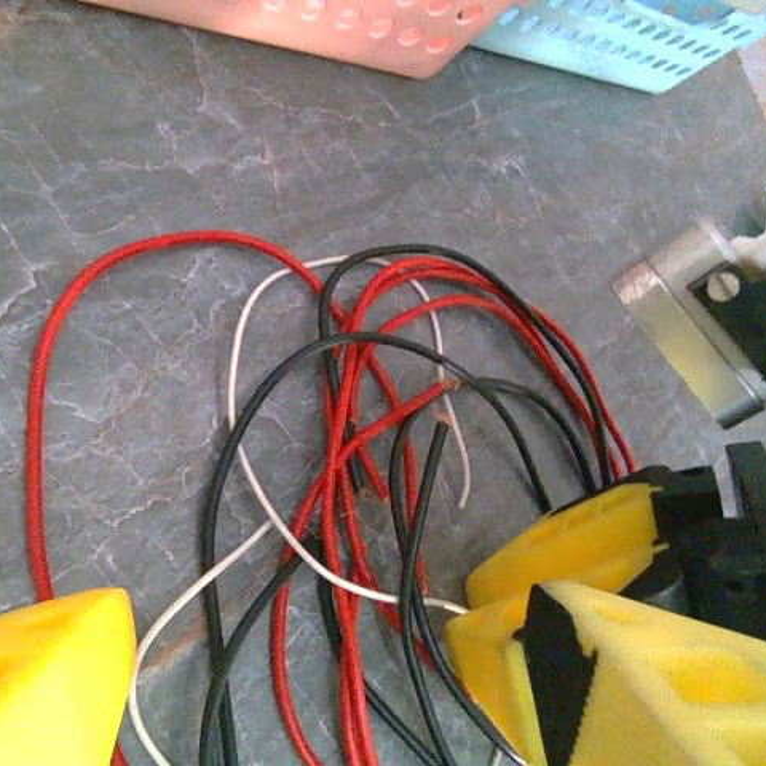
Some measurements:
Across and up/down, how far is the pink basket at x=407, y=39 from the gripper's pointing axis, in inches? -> right 1.1 in / up 3.4 in
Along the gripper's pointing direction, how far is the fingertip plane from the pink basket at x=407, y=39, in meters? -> 0.196 m
